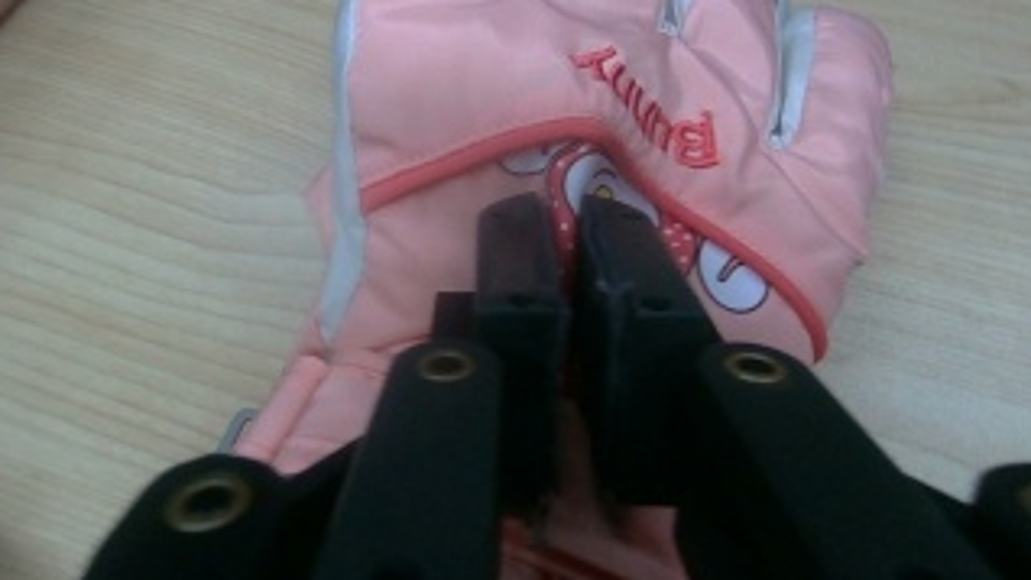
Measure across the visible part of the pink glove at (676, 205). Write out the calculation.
True size ≈ 9.4 cm
Opposite edges: (338, 134), (864, 245)
Apparent size = √((864 − 338)² + (245 − 134)²) = 538 px
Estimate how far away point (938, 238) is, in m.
0.178
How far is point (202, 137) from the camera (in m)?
0.216
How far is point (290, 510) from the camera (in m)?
0.059
